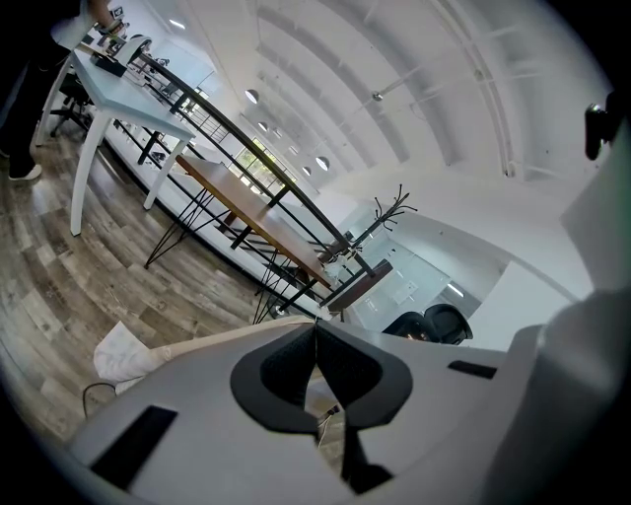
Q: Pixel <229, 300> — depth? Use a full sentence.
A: From where the picture was taken, pixel <229, 300> is about 1061mm away.
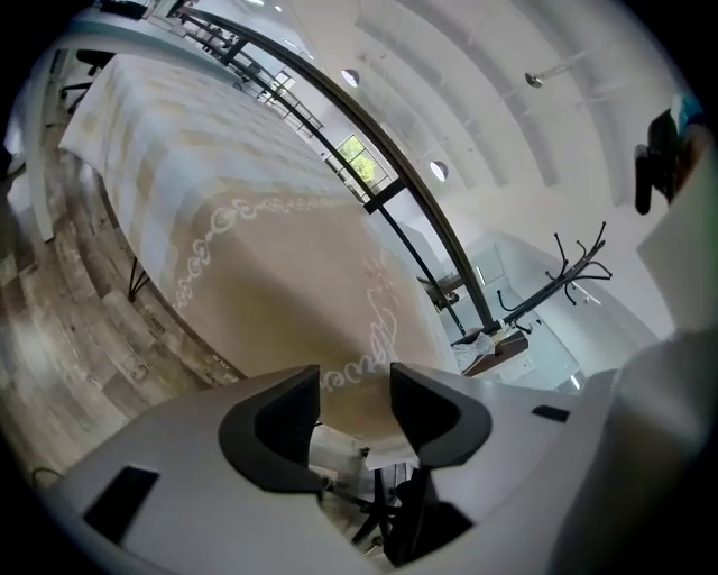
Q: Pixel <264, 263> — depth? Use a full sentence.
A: From where the picture was taken, pixel <264, 263> is about 98mm away.
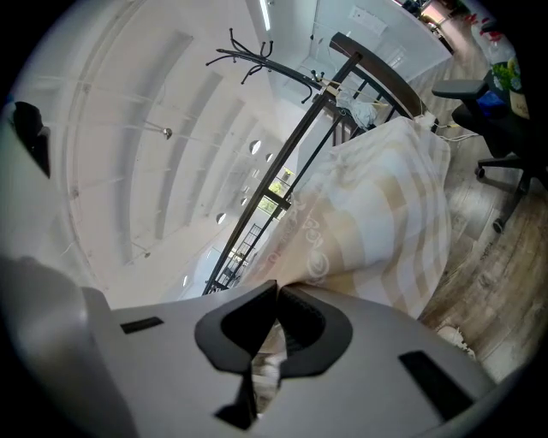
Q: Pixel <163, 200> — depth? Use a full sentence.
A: From where the picture was taken, pixel <163, 200> is about 3085mm away.
